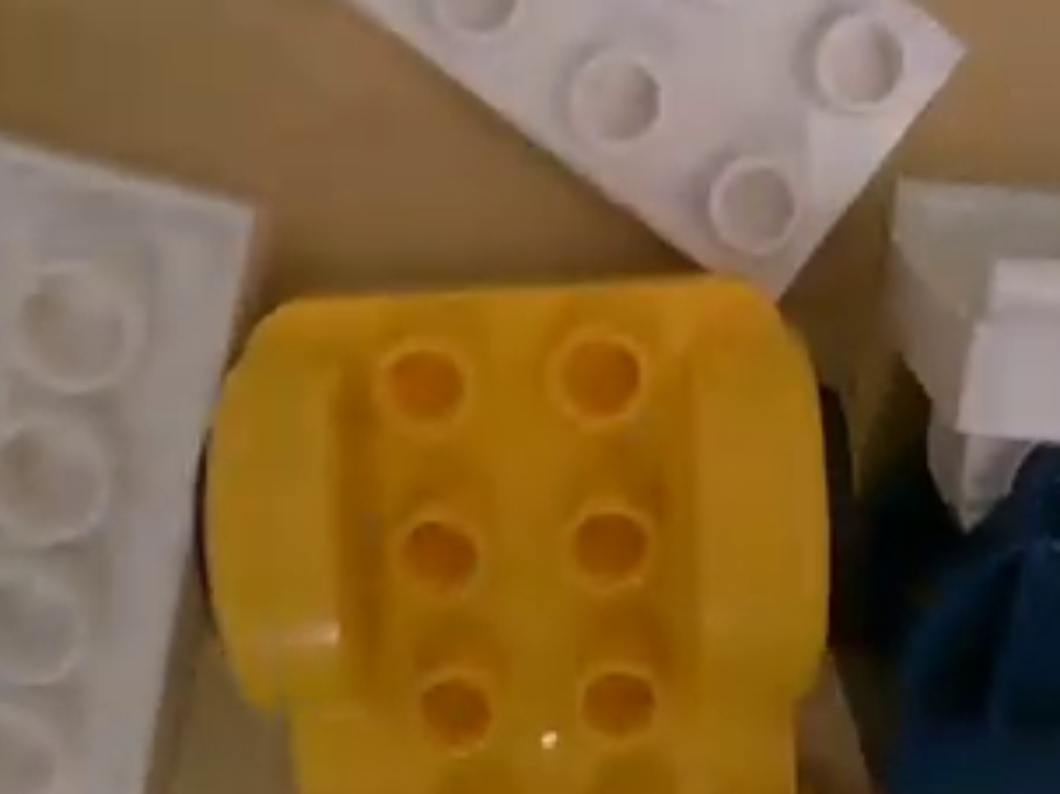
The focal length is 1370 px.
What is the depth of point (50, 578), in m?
0.15
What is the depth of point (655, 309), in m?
0.13
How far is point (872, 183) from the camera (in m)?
0.15
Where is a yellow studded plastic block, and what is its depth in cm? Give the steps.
Position in the image: (523, 529)
Edge pixels: (292, 730), (792, 708)
Span in the image = √((792 - 292)² + (730 - 708)²) = 500 px
Actual span ≈ 5.2 cm
Depth = focal length × actual span / span in the image = 1370 × 5.2 / 500 = 14.2 cm
